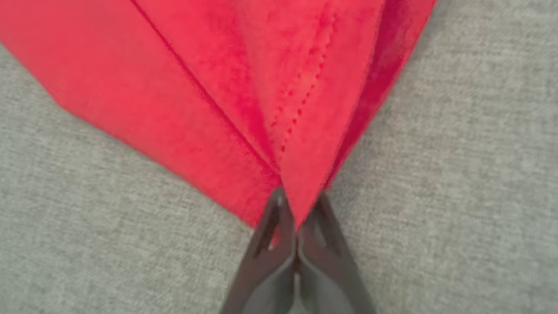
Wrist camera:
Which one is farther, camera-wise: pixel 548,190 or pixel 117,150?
Between pixel 548,190 and pixel 117,150, the one lying at greater depth is pixel 117,150.
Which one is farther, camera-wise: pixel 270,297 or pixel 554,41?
Between pixel 270,297 and pixel 554,41, the one lying at greater depth is pixel 554,41.
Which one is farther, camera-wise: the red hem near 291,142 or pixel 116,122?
Between the red hem near 291,142 and pixel 116,122, the one lying at greater depth is pixel 116,122.
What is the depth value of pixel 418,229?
Seen from the camera, pixel 418,229 lies at a depth of 90 mm.
